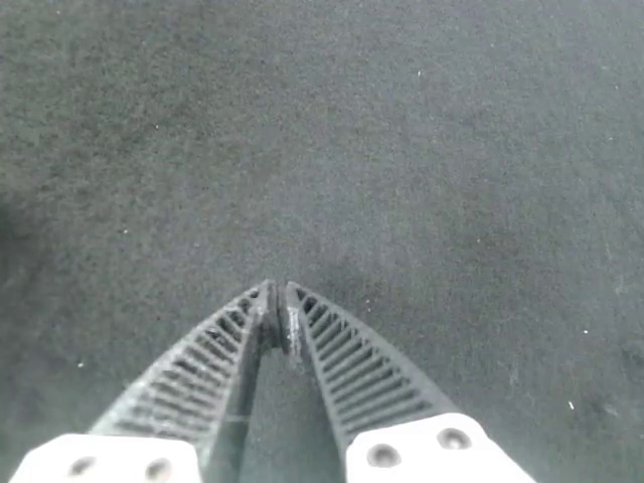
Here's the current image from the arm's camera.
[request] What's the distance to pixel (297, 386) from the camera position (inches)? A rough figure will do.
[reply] about 6 inches
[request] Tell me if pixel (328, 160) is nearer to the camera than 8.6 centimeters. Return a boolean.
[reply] false
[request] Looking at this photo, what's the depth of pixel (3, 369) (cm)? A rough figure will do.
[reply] about 14 centimeters
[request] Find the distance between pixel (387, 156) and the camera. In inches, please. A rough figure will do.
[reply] about 8 inches
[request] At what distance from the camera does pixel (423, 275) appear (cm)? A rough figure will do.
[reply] about 18 centimeters
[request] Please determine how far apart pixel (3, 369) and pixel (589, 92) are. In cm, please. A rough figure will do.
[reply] about 28 centimeters
